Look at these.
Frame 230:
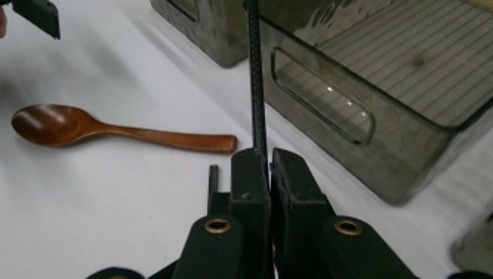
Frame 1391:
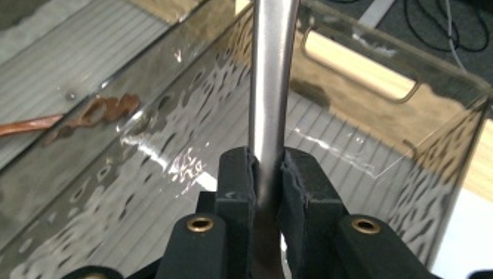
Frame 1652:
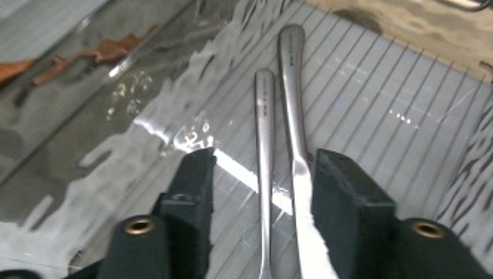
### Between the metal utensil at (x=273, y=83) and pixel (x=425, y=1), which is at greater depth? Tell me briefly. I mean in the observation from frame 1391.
Pixel (x=425, y=1), I'd say.

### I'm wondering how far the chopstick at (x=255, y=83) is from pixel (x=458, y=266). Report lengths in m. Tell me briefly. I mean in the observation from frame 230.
Roughly 0.155m in a straight line.

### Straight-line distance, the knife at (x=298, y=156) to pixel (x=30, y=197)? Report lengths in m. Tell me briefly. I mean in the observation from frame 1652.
approx 0.133m

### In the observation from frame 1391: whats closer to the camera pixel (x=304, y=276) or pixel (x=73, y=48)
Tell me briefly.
Pretty sure it's pixel (x=304, y=276).

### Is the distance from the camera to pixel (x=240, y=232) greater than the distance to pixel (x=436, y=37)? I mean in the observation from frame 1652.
No.

